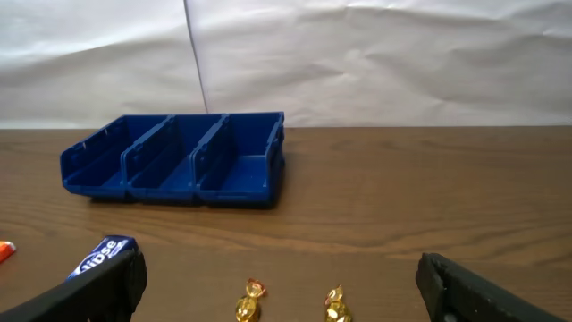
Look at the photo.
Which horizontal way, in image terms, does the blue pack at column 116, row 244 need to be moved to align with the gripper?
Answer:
right
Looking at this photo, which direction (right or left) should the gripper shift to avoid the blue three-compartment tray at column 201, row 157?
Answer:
right
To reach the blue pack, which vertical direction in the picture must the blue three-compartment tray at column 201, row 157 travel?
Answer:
down
